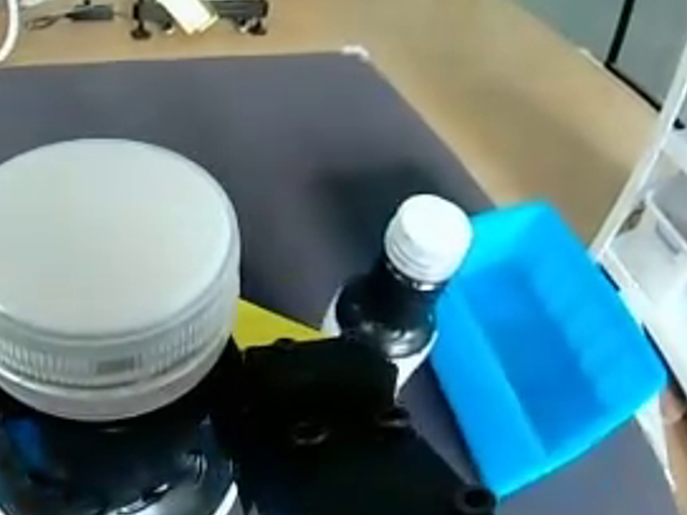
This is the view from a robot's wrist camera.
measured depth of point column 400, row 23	292.7 cm.
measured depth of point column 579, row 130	251.4 cm.
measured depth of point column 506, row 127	236.3 cm.
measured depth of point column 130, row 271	6.9 cm.
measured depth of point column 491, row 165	212.9 cm.
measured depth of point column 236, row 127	60.2 cm.
